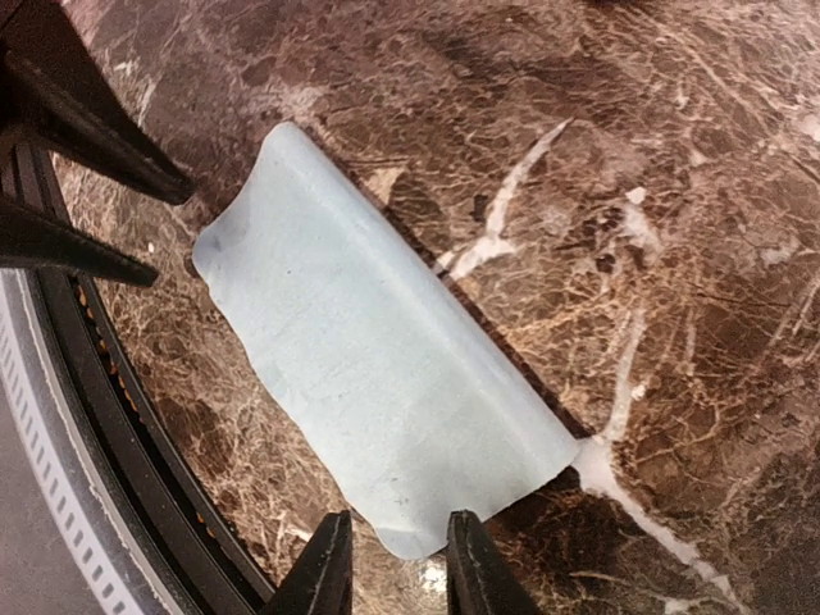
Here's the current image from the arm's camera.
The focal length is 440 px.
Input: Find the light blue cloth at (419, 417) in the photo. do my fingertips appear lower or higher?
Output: The fingertips are lower in the photo.
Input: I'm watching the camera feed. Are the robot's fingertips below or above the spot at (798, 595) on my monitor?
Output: In the camera image, the robot's fingertips are above the spot at (798, 595).
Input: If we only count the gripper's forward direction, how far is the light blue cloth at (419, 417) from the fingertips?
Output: The light blue cloth at (419, 417): 0.035 metres.
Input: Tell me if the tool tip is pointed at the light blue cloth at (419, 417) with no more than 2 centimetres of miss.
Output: Yes.
